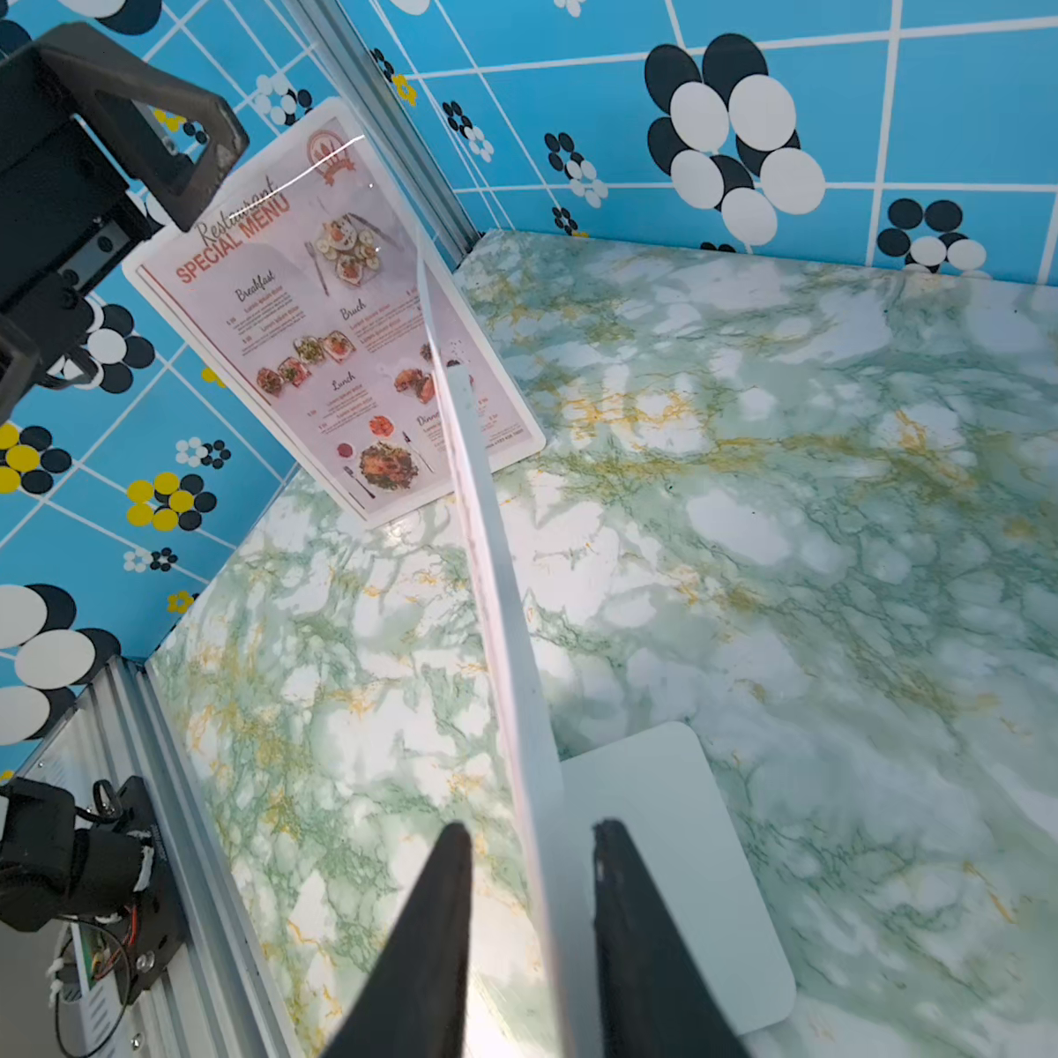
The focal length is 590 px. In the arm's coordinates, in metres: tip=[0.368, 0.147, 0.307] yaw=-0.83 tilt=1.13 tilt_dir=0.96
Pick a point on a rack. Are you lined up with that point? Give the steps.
Rack: pixel (672, 851)
Going straight down, the gripper lands at: (519, 855)
Gap right in the picture ≈ -0.041 m, after correcting for the viewing angle (in raw pixels, the point is right of the landing spot)
Gap up in the picture ≈ 0.040 m
Picture right, in the arm's axes = (cos(yaw), sin(yaw)) = (cos(-0.83), sin(-0.83)) = (0.675, -0.738)
Picture up, in the arm's axes = (-sin(yaw), cos(yaw)) = (0.738, 0.675)
Move = gap right * picture right + gap up * picture up = -0.041 * (0.675, -0.738) + 0.040 * (0.738, 0.675) = (0.002, 0.057) m
Goal = tip + move = (0.368, 0.147) + (0.002, 0.057) = (0.370, 0.204) m
Length of the move = sqrt(0.002^2 + 0.057^2) = 0.057 m
Lined up (within 0.02 m)? 0.057 >= 0.02, so no
